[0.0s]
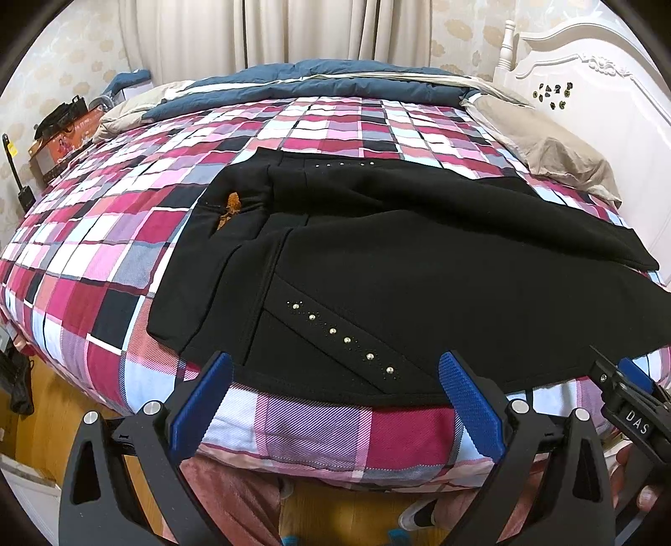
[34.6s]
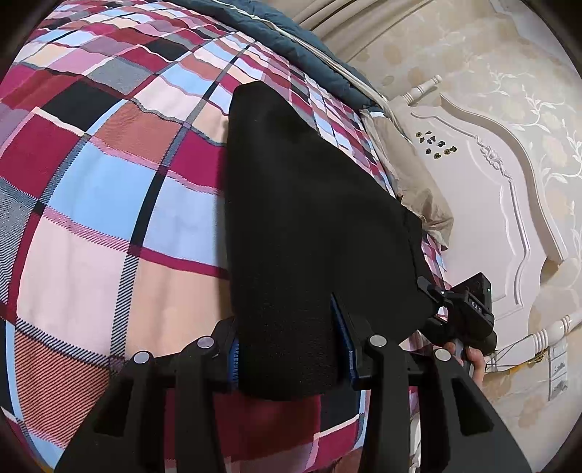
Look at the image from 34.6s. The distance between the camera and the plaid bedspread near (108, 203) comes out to 9.2 cm.
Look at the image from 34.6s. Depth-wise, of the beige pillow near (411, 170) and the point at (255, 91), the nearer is the point at (255, 91).
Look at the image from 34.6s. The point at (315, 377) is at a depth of 7.9 cm.
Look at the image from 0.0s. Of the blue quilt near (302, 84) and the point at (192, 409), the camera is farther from the blue quilt near (302, 84).
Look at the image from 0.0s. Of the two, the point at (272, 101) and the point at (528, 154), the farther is the point at (272, 101).
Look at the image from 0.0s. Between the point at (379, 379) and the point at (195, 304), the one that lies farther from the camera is the point at (195, 304).
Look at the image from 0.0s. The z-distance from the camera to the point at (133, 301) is 18.2 cm.
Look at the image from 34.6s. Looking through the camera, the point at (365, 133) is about 69.7 cm away.
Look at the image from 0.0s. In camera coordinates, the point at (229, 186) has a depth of 24.8 cm.
